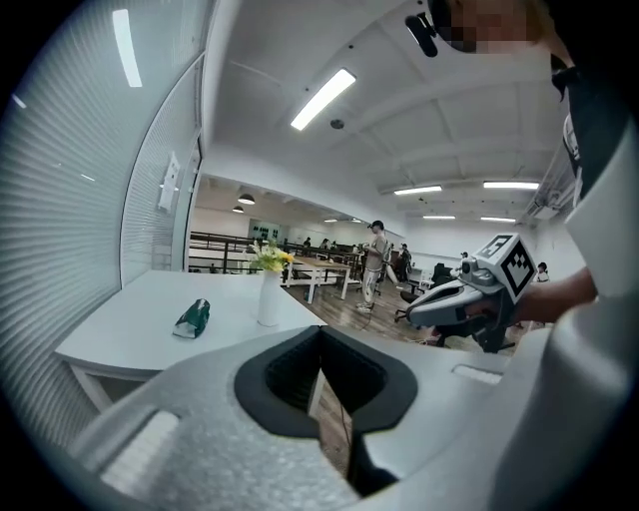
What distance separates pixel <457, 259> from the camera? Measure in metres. 4.40
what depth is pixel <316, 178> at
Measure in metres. 3.60
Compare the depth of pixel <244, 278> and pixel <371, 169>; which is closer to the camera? pixel <244, 278>
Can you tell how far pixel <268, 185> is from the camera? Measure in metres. 3.05
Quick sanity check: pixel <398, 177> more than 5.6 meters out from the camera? no
